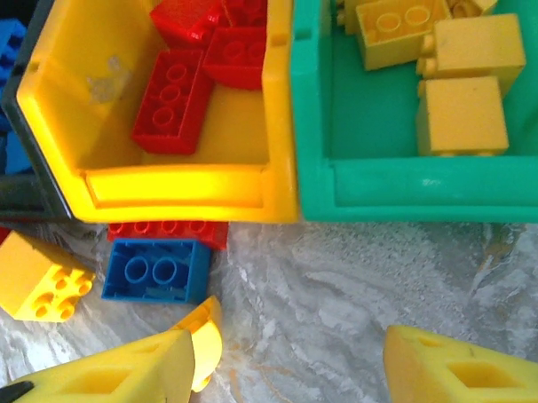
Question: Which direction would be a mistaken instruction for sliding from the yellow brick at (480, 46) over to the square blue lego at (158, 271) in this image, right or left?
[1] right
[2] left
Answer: 1

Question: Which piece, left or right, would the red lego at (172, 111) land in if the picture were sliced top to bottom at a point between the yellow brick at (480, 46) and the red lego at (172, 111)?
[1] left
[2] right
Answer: 1

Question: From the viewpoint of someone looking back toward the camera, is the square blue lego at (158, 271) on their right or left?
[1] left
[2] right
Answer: 2

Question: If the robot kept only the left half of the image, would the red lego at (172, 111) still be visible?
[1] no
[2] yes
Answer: 2

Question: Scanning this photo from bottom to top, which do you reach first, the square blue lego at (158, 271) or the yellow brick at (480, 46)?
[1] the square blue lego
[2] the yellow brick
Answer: 1

